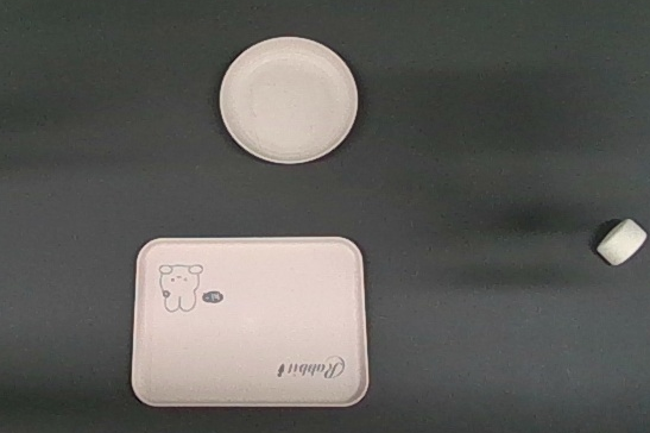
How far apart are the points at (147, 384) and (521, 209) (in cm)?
55.4
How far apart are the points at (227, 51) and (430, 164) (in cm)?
33.9
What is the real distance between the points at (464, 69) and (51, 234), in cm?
64.1
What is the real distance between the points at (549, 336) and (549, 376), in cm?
5.1
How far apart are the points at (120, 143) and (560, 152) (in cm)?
62.3
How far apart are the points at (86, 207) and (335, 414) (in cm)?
43.4
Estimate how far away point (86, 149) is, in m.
1.123
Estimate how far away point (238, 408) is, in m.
0.987
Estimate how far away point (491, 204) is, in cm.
106.6
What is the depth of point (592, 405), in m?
0.969
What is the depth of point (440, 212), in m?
1.066
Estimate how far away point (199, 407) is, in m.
0.988
